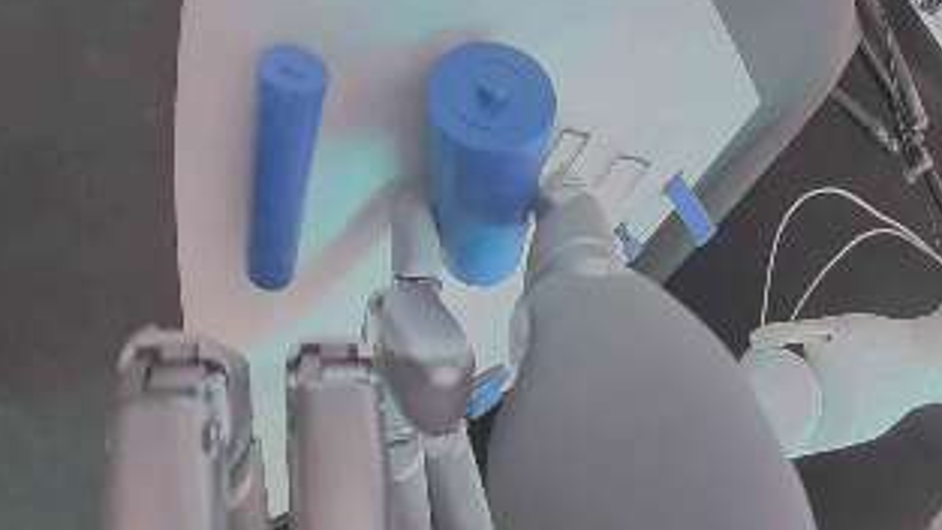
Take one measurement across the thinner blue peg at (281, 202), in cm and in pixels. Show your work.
True size ≈ 4.9 cm
Edges: (275, 291), (294, 47)
Apparent size = sqrt((294 - 275)^2 + (291 - 47)^2) = 245 px
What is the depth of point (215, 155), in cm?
7.6
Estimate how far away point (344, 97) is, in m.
0.089
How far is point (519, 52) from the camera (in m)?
0.099
